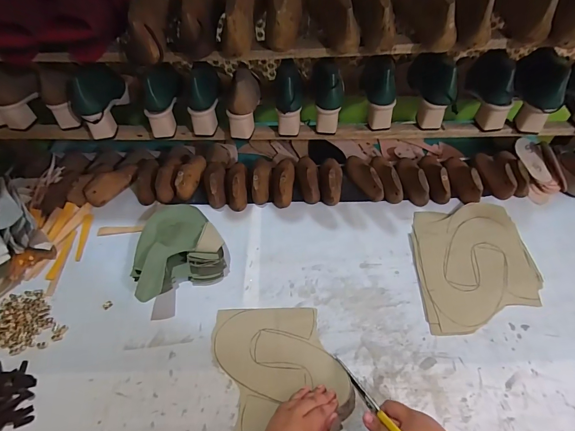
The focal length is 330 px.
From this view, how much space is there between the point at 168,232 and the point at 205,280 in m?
0.122

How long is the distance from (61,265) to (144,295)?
0.258m

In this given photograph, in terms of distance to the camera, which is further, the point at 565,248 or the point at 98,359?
the point at 565,248

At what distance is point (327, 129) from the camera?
731 millimetres

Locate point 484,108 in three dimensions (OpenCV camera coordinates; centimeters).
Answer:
(41.5, -22.5, 70.3)

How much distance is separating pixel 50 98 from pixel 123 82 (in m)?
0.156

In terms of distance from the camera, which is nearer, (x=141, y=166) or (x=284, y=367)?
(x=284, y=367)

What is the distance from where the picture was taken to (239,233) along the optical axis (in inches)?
28.60

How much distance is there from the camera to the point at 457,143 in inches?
40.95

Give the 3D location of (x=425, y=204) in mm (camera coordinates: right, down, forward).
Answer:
(302, -25, 729)

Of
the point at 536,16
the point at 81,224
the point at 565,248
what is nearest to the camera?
the point at 536,16

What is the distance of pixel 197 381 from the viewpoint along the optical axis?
55.9 centimetres

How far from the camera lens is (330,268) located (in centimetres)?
66.6

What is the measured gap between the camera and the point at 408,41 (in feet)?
1.882

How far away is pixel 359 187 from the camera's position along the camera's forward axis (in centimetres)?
76.6

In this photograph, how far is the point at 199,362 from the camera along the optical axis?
22.65 inches

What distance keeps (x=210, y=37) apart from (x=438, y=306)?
2.049ft

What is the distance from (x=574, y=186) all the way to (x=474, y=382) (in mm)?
490

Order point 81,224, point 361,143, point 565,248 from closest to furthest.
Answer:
point 565,248 → point 81,224 → point 361,143

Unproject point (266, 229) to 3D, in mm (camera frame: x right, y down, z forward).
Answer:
(-45, 30, 730)

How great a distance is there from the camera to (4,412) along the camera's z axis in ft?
1.765

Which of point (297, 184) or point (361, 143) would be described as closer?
point (297, 184)

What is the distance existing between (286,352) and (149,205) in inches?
18.17
